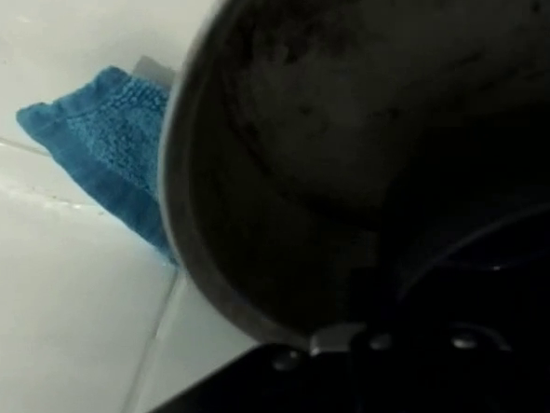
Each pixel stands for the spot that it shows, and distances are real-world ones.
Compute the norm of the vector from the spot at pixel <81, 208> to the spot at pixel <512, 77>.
196 millimeters
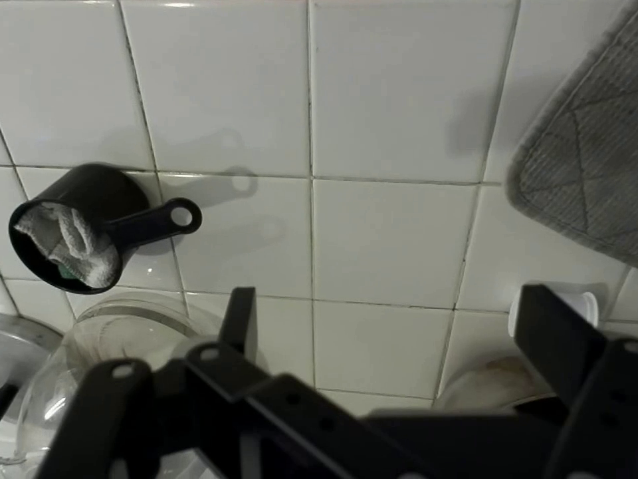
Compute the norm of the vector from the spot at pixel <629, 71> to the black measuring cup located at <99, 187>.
330 millimeters
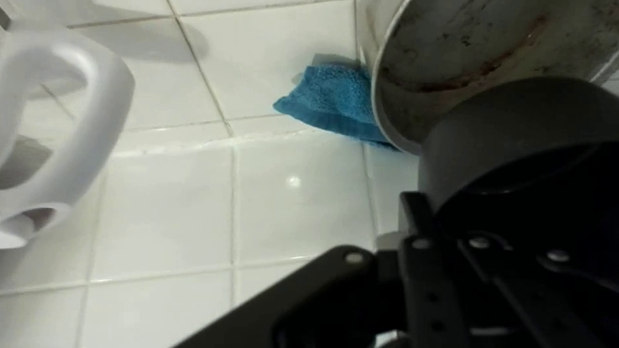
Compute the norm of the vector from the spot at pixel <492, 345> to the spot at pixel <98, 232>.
375 millimeters
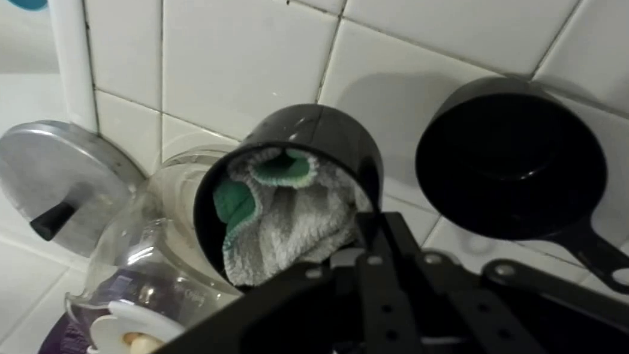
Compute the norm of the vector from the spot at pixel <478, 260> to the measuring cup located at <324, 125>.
213 millimeters
